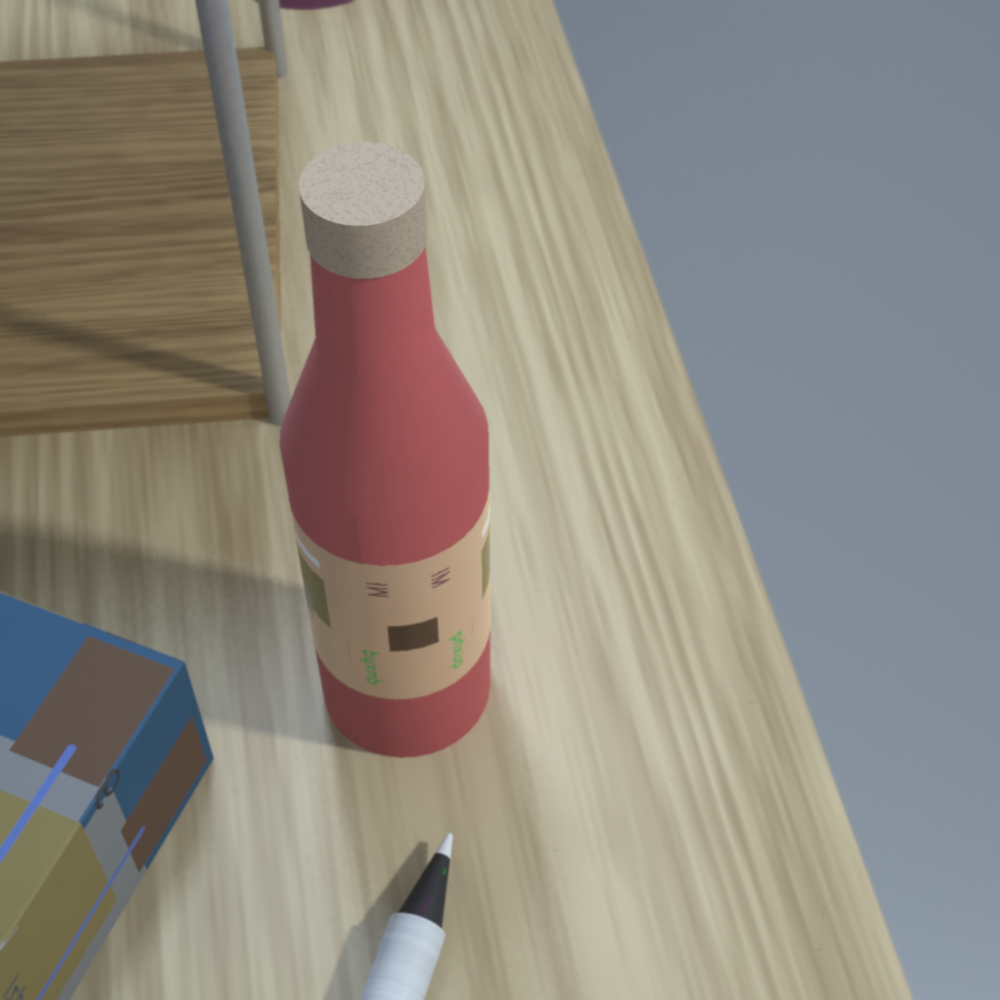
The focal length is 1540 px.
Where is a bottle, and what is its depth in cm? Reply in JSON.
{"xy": [387, 469], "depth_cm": 41.4}
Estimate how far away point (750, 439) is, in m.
1.731
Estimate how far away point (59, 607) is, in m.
0.570
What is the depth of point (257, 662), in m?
0.555
